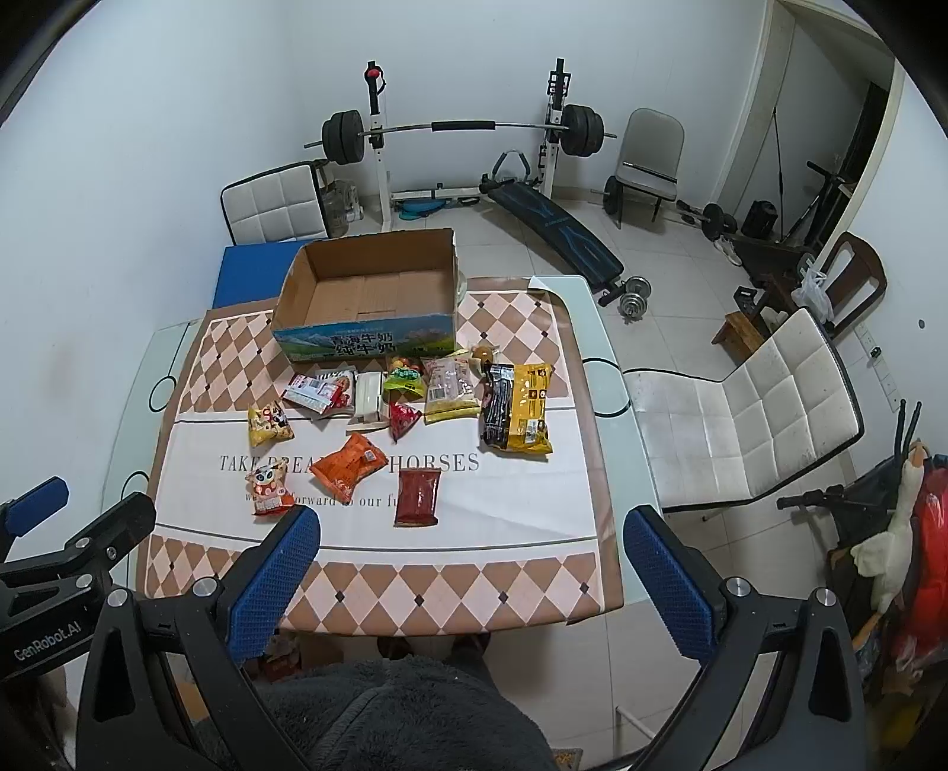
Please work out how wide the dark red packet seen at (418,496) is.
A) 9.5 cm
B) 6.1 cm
B
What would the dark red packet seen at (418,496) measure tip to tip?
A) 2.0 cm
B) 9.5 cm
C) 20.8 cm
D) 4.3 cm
B
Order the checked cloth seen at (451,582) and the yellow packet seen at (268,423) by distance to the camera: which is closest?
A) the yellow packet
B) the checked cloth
B
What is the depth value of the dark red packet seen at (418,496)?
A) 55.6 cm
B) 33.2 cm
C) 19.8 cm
A
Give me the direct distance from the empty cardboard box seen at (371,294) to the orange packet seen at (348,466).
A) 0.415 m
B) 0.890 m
A
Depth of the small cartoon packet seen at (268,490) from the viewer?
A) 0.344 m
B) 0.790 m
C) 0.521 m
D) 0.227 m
C
